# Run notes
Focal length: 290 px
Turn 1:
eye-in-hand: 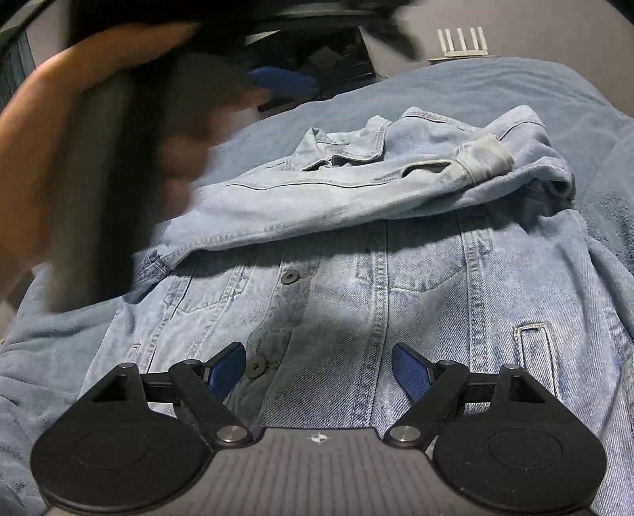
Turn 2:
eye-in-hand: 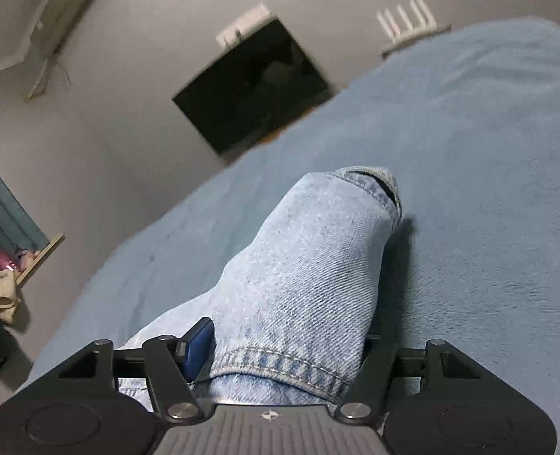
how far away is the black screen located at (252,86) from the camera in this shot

I'd say 1569 millimeters.

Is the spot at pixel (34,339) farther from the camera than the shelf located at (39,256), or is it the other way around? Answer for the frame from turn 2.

The shelf located at (39,256) is the farther one.

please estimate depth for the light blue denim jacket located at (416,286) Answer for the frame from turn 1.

230 millimeters.

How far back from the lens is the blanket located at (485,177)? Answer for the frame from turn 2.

It's 226 millimeters away.

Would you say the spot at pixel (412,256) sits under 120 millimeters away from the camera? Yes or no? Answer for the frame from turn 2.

No

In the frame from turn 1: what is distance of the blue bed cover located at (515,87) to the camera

Roughly 471 millimeters.

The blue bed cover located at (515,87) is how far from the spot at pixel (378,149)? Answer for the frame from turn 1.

The distance is about 448 millimeters.

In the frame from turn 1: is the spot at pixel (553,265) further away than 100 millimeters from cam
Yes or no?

Yes

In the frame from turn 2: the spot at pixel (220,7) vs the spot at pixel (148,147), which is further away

The spot at pixel (148,147), by depth.

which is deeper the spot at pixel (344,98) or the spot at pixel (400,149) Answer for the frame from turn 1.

the spot at pixel (344,98)

